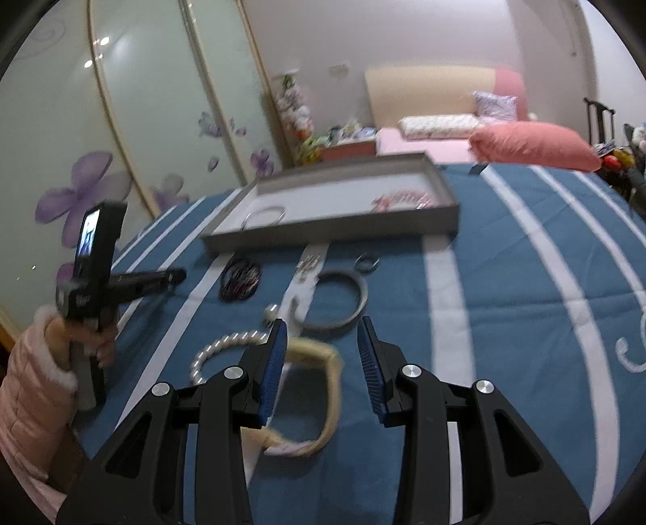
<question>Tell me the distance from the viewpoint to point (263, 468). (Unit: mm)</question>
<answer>around 111 millimetres</answer>
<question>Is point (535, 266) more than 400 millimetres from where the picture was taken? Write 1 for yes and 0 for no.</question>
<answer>0</answer>
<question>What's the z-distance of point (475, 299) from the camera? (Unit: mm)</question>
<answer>around 169 millimetres</answer>
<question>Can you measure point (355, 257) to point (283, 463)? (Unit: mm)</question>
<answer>around 192 millimetres</answer>
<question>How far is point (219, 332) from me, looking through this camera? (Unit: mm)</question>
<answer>around 210 millimetres</answer>
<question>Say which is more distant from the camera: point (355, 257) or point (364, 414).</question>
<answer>point (355, 257)</answer>
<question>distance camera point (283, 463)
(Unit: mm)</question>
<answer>around 113 millimetres</answer>
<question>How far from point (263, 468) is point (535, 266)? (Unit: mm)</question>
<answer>around 271 millimetres</answer>
